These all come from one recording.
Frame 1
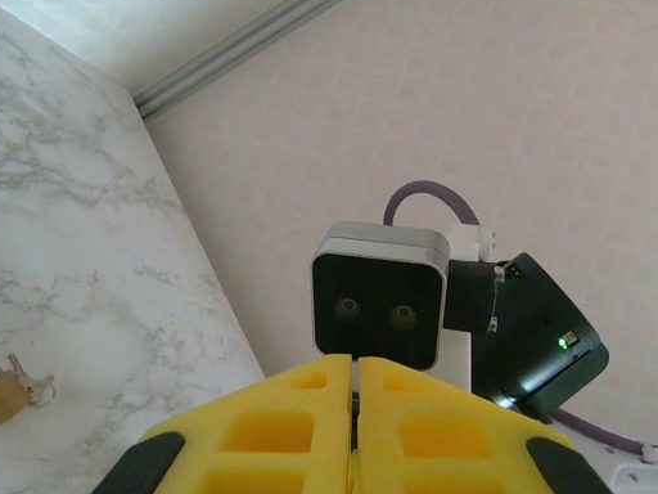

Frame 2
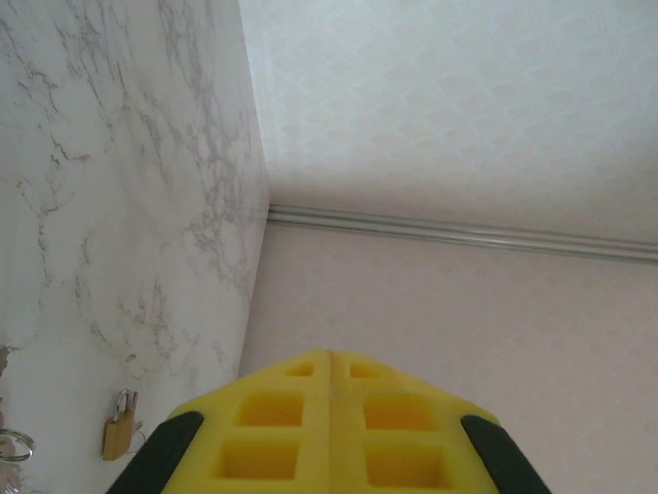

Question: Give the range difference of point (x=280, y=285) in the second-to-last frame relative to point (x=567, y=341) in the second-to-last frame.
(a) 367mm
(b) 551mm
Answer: b

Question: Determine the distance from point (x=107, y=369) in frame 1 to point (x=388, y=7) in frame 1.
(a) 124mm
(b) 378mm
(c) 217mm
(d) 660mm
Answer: d

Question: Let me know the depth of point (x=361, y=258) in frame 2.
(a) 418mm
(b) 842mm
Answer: b

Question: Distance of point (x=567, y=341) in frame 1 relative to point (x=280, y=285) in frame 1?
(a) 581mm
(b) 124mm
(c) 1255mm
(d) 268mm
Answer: a

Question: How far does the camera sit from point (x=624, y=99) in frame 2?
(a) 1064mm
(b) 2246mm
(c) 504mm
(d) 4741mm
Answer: c

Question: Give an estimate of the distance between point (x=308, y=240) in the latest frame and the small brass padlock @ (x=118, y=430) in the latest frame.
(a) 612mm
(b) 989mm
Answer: a

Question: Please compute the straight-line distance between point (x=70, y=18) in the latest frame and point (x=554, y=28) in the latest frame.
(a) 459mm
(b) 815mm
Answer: a

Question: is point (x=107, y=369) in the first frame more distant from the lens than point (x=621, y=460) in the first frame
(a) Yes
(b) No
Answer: a

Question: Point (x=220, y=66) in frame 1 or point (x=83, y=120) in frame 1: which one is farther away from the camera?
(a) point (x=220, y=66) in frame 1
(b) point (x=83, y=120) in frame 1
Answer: a

